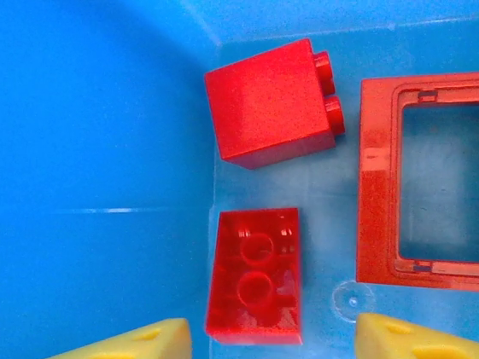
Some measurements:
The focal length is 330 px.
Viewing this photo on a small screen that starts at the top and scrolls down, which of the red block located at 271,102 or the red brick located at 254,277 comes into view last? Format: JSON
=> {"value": "the red brick"}
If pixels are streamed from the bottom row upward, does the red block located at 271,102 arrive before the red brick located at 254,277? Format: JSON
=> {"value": "no"}
